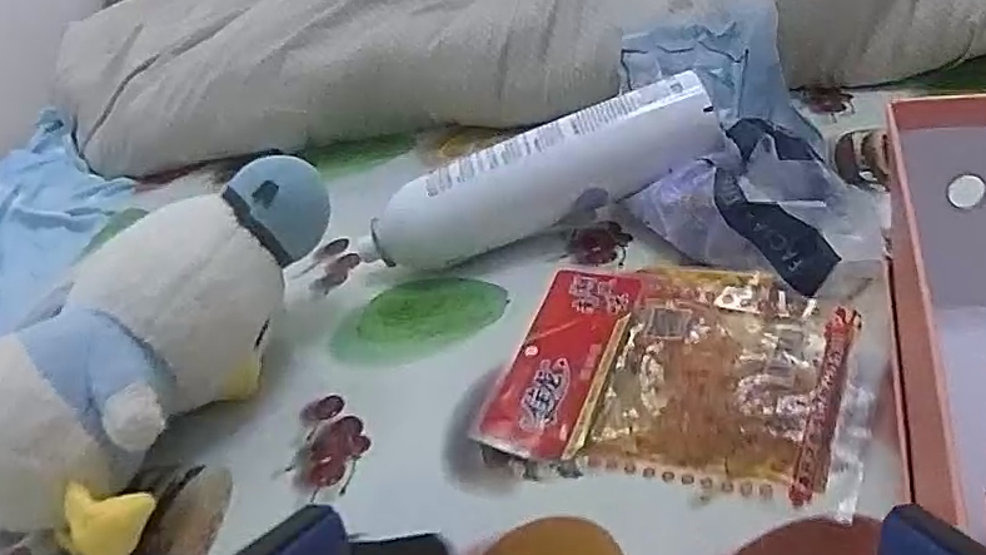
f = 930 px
Which edge should a side-to-side scan start from, right or left, if the white tube is meant to come ahead of the plush penguin?
a. left b. right
b. right
With col = 1 - int(2 * x / width), which index would the plush penguin get, column 1 or column 0?
a. column 1 b. column 0
a. column 1
With view-space z negative in front of the camera, would the white tube or the plush penguin have a z of greater magnitude? Select the white tube or the plush penguin.
a. the white tube b. the plush penguin
a. the white tube
Suppose a depth sensor's output is colored so far things are bright and near things are dark. Which of the plush penguin or the white tube shows up darker?
a. the plush penguin b. the white tube
a. the plush penguin
